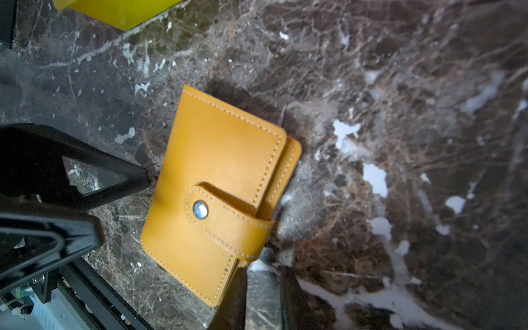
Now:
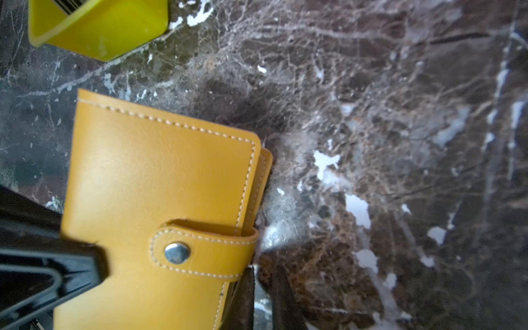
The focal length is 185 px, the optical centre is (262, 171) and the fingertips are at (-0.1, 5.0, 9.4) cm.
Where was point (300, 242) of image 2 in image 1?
[315, 210]
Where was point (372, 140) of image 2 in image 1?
[395, 108]
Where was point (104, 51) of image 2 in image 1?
[124, 19]
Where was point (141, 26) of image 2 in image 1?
out of view
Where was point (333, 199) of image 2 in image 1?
[350, 168]
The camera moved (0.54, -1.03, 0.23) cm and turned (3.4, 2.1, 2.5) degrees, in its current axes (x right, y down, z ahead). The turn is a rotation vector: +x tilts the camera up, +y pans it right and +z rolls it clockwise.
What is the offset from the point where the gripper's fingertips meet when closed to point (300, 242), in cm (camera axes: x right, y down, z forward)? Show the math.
Match in image 1: (315, 210)
Lens distortion: small
With the camera's turn undone = (315, 210) rotated by (-3.4, -2.1, -2.5) degrees = (310, 219)
Shift in y = 219 - 242 = -23 px
Pixels from centre = 219 - 171 = 48 px
Depth = (focal length * move down - pixels from centre * move ahead) / shift = (185 * (-1.03) - 48 * 0.23) / (-23) = (-190.55 - 11.04) / (-23) = -201.59 / (-23) = 8.8 cm
Right of the camera ~ 1.8 cm
Down from the camera ~ 3.2 cm
From the fingertips = (right, down, depth) - fingertips = (1.8, 3.2, 8.8) - (-0.1, 5.0, 9.4) = (1.9, -1.8, -0.6) cm
Between the fingers? no
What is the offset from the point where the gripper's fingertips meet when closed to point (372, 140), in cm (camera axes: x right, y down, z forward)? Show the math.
Match in image 1: (395, 108)
Lens distortion: small, but non-square pixels can throw off triangulation
Depth by eye ~ 8.1 cm
Right of the camera = (x - centre x) * depth / focal length = (372 - 262) * 8.1 / 185 = 4.8 cm
Down from the camera = (y - centre y) * depth / focal length = (140 - 171) * 8.1 / 185 = -1.4 cm
From the fingertips = (right, down, depth) - fingertips = (4.8, -1.4, 8.1) - (-0.1, 5.0, 9.4) = (4.9, -6.4, -1.3) cm
Between the fingers? no
